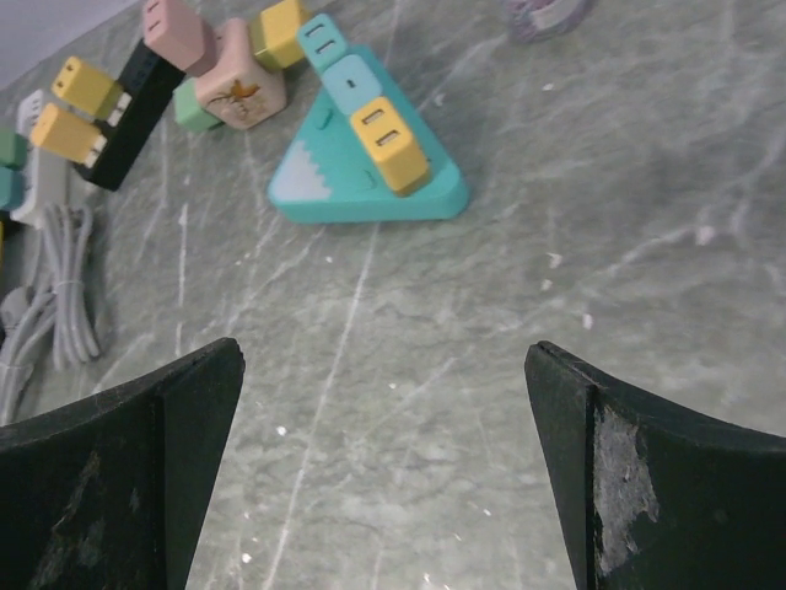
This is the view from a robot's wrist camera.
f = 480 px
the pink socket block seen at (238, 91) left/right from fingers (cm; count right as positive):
-12.8
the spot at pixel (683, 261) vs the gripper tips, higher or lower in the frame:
higher
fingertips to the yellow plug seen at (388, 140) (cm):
15.0
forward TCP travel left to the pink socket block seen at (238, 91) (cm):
28.3
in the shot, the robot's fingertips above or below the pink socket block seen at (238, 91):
below
